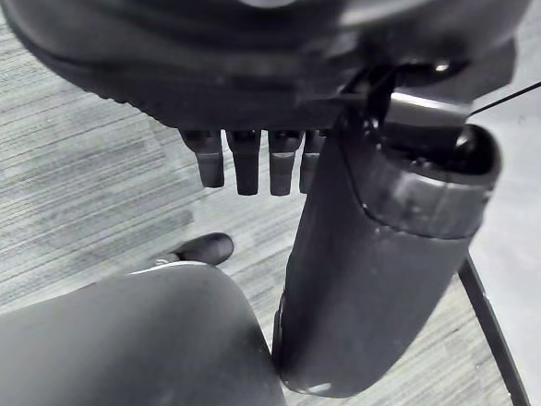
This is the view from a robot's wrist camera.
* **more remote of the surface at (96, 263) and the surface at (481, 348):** The surface at (481, 348)
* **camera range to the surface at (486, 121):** 54.1 centimetres
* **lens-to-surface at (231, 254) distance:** 63.5 centimetres
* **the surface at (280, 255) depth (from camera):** 66.6 centimetres
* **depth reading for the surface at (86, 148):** 61.9 centimetres
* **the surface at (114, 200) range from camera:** 62.0 centimetres
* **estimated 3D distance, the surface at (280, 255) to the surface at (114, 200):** 37.7 centimetres
